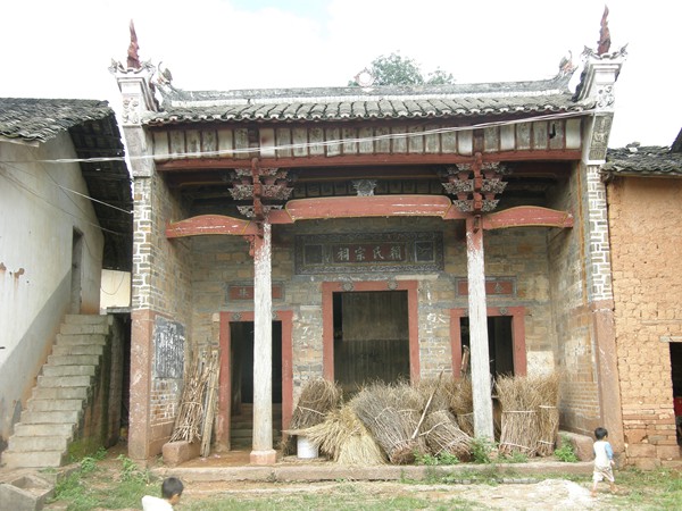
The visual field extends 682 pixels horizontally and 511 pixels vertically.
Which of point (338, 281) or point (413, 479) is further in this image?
point (338, 281)

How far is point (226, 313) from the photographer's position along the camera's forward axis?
474 inches

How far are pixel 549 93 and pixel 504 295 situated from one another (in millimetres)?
3543

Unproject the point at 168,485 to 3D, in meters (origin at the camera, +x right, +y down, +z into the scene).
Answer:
(-1.21, 1.62, 4.91)

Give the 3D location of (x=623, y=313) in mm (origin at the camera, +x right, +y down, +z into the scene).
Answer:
(3930, 814, 9727)

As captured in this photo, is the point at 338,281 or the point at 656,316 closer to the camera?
the point at 656,316

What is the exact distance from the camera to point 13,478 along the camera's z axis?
8.09 meters

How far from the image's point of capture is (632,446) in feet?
30.9

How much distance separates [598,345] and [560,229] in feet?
7.18

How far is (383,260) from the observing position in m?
12.1

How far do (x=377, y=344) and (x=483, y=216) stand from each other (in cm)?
536

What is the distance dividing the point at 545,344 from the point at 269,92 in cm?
642

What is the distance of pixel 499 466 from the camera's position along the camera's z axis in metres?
9.11

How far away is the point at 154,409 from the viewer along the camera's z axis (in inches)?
390

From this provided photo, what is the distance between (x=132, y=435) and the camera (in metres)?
9.58

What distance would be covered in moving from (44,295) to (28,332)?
0.83 meters

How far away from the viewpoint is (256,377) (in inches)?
394

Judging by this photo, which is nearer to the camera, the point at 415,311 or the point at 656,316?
the point at 656,316

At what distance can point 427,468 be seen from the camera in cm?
902

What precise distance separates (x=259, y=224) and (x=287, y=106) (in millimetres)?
2040

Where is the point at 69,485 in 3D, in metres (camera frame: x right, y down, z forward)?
(-3.30, 2.80, 8.52)
